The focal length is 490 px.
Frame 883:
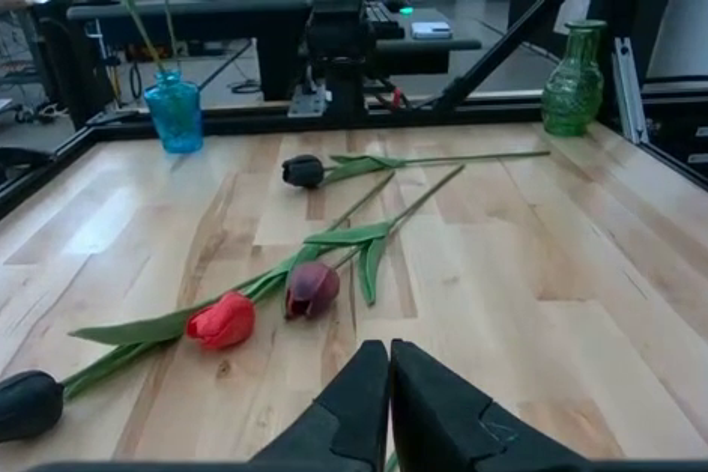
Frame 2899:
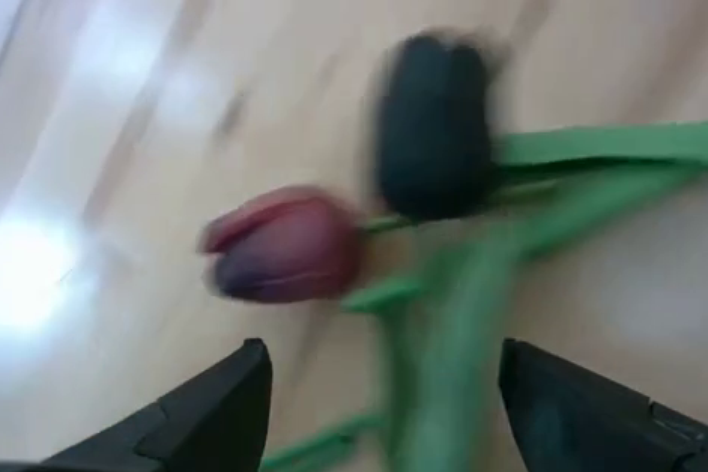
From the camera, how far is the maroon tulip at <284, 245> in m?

The camera is 0.129 m from the maroon tulip at <284, 245>.

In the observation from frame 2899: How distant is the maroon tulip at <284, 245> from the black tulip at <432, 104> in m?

About 0.051 m.

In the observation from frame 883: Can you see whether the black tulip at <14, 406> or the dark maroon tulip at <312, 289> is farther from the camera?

That would be the dark maroon tulip.

